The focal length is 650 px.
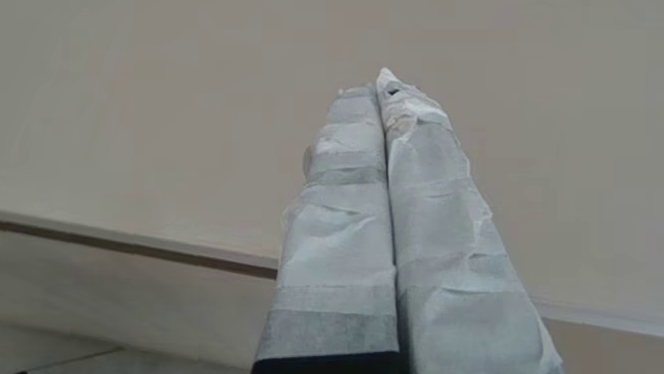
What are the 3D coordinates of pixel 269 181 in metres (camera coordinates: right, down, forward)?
(-0.022, -0.002, 0.224)

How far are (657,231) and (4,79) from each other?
239 millimetres

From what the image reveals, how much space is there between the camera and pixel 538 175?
0.748 ft

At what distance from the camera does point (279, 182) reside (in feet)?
0.74

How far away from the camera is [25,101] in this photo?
0.23 m

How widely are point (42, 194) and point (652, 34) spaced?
0.751ft

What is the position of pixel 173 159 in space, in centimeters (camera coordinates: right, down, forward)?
(-5.6, -1.0, 22.6)

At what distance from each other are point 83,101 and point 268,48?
0.07m

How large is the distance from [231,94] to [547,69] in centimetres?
11.6

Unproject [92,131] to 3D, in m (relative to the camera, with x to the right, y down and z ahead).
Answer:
(-0.085, -0.020, 0.227)

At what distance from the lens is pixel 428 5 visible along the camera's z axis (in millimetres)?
239

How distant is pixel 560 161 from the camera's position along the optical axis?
229mm

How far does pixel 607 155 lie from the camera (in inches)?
8.97

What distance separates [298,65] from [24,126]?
100 millimetres

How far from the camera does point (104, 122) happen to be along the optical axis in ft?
0.75

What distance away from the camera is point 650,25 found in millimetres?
237

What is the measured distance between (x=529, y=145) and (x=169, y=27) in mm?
138

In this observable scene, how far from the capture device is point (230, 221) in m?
0.22
